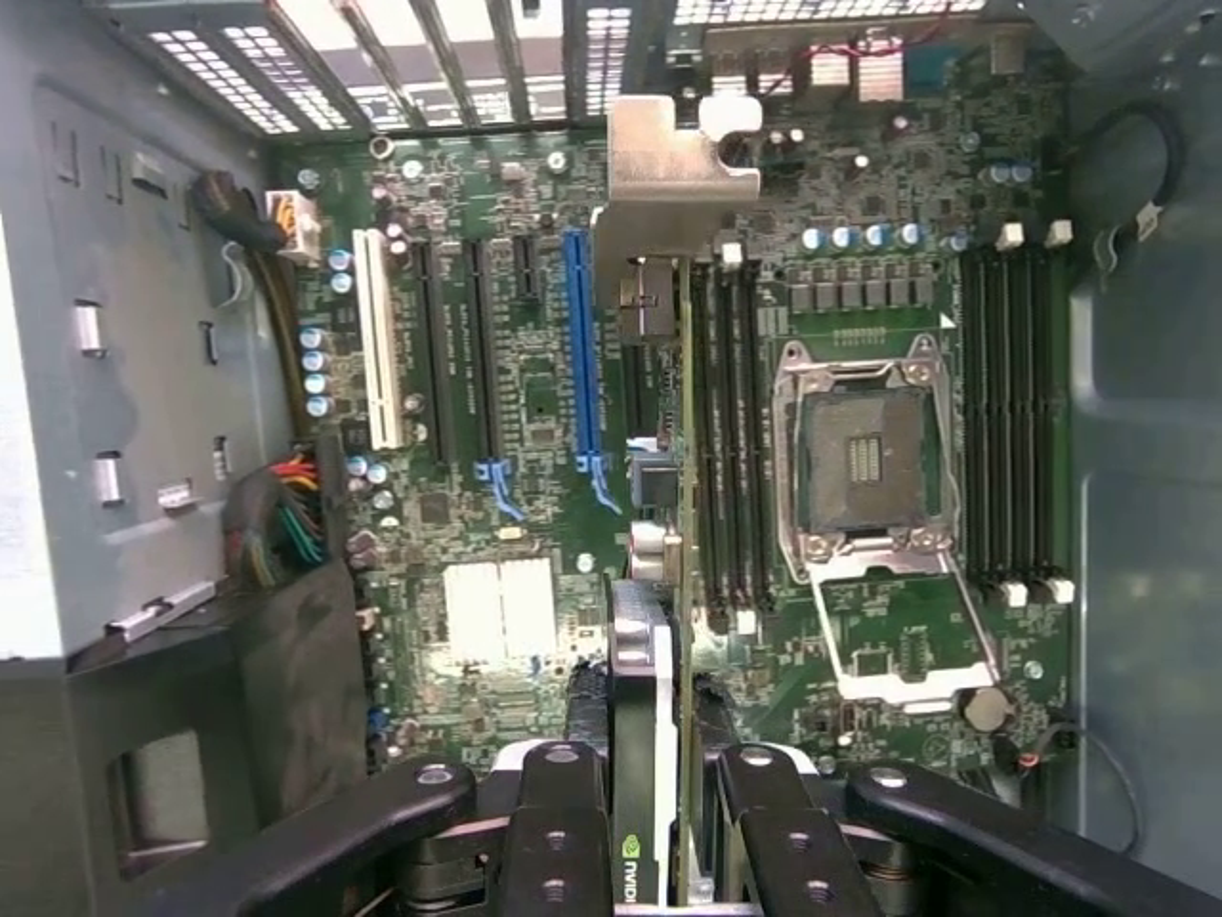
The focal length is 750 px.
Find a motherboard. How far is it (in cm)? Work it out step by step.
Location: (493, 402)
Opposite edges: (320, 428), (1064, 411)
Size in the image = sqrt((1064 - 320)^2 + (428 - 411)^2) = 744 px
True size ≈ 31.4 cm
Distance = focal length * true size / size in the image = 750 * 31.4 / 744 = 31.7 cm
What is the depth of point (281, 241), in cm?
26.1
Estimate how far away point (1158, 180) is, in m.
0.266
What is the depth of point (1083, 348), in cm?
31.4
